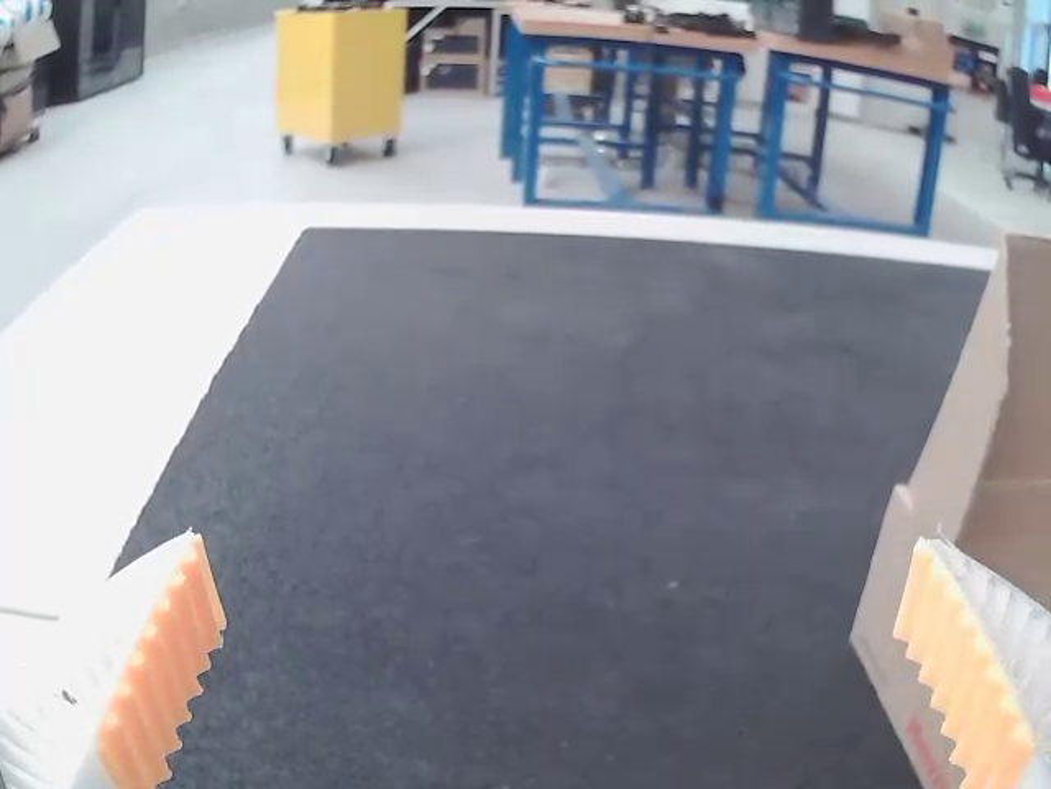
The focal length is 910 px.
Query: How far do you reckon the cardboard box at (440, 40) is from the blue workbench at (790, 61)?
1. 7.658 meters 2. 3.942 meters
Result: 2. 3.942 meters
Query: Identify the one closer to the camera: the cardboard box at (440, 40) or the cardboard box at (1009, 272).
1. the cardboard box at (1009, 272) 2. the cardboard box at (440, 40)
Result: 1. the cardboard box at (1009, 272)
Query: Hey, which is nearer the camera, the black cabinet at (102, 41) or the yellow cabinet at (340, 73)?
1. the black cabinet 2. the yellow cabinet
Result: 2. the yellow cabinet
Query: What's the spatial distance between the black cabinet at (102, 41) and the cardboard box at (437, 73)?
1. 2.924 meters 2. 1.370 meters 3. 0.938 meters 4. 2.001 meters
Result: 1. 2.924 meters
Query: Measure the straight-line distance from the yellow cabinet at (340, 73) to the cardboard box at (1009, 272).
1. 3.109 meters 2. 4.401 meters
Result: 2. 4.401 meters
